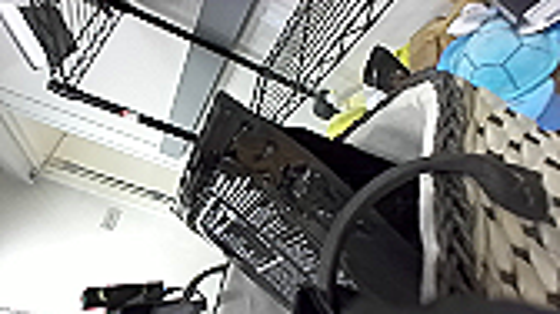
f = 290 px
Operator: In the actual world, the spot at <155, 298> is how far from the spot at <118, 298> in mm? Just the number.
Robot: 50
Operator: Tell me the distance between the camera and the spot at <155, 298>. Measure in mm. Just the number.
Robot: 435
Operator: What's the straight distance from the spot at <248, 21> over to the spot at <218, 41> in mm? Just the number.
Robot: 97
Operator: what is distance between the spot at <225, 65> and the spot at <235, 45>
Measure in mm. Just the number.
Robot: 83
Operator: camera to the spot at <225, 65> distance pls
Measure in mm. Just the number.
Robot: 714
